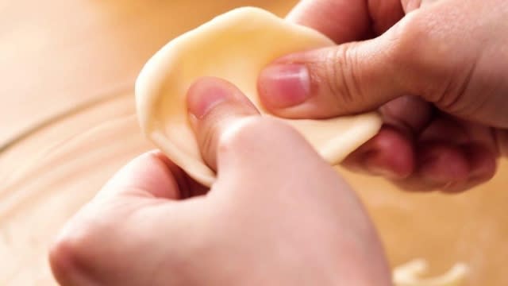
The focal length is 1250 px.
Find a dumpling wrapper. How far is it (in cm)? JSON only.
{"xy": [238, 67], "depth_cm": 39.0}
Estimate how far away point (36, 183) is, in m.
0.49
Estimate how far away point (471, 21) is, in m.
0.39
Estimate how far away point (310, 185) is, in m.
0.32
